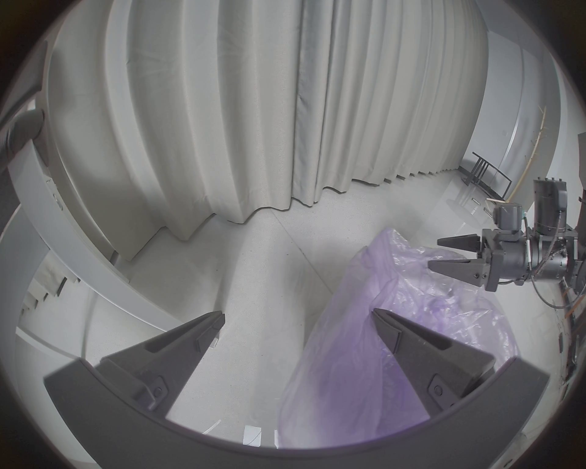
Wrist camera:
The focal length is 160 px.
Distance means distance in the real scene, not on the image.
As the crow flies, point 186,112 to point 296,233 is 50 centimeters.
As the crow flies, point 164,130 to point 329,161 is 59 centimeters.
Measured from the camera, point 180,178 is 38 centimeters away.
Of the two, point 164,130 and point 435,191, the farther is point 435,191.
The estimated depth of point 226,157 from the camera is 37 centimeters.
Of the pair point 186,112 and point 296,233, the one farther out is point 296,233.
